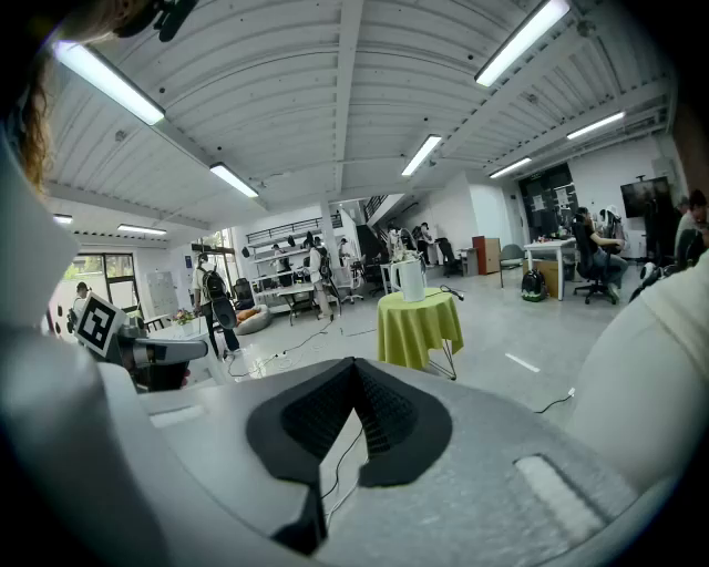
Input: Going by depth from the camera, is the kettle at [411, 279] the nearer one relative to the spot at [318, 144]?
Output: yes
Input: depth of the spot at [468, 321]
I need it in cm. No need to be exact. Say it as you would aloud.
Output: one hundred seventy-four centimetres
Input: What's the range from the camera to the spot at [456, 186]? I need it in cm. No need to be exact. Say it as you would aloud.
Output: three hundred seventy-one centimetres
